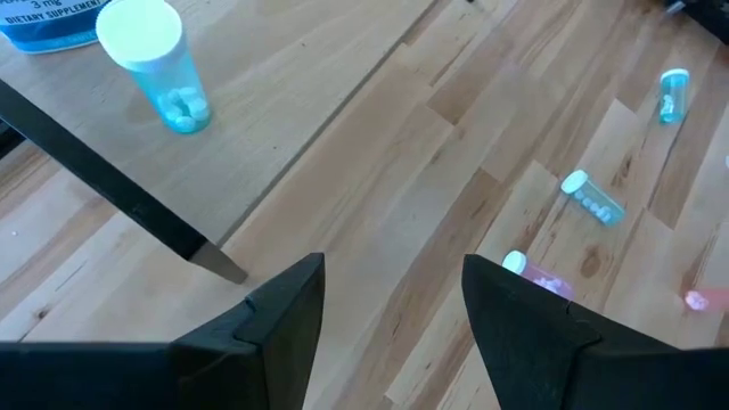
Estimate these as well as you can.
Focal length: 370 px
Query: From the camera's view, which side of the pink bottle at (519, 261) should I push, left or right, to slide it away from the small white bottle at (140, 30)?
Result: left
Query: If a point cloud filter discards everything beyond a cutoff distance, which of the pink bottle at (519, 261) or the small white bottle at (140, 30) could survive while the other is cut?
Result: the small white bottle
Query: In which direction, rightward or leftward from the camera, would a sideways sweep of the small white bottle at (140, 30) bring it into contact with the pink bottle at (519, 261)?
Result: rightward
